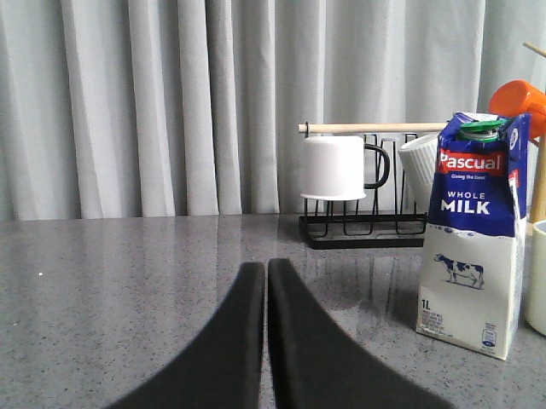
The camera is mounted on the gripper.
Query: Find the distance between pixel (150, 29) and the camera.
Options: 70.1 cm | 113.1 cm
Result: 70.1 cm
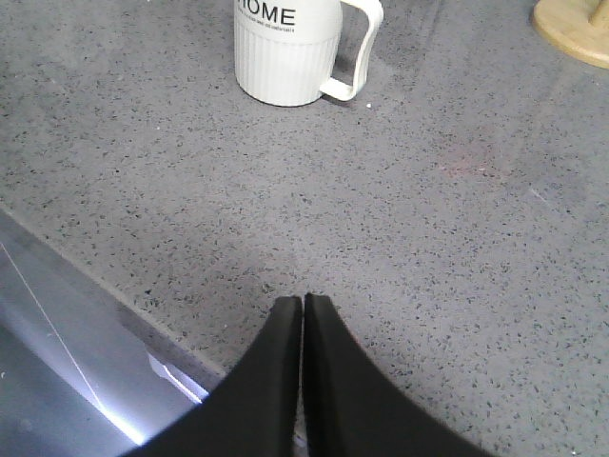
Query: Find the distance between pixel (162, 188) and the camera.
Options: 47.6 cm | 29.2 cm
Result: 29.2 cm
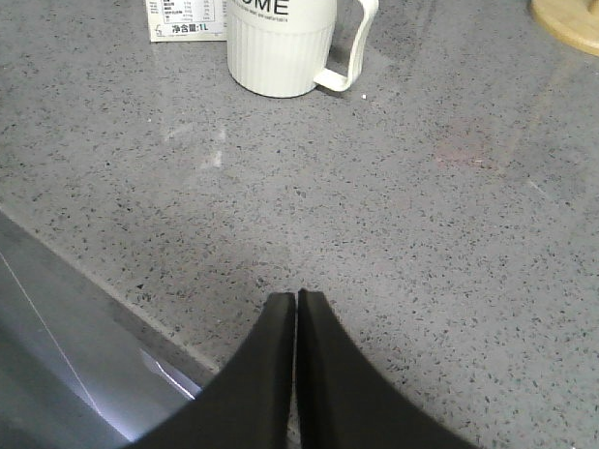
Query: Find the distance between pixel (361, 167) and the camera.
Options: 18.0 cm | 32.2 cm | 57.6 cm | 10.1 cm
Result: 32.2 cm
